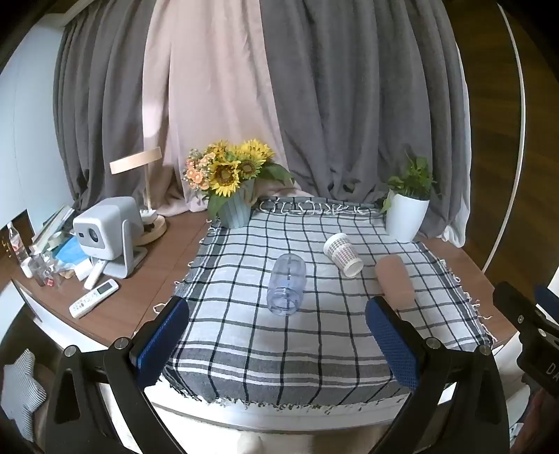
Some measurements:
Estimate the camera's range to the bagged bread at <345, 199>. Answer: I don't see the bagged bread anywhere in the frame.
What's the distance from my viewpoint to the blue pot? Answer: about 65.4 cm
camera to the checked cloth at <280, 349> distance pls Answer: about 32.7 cm
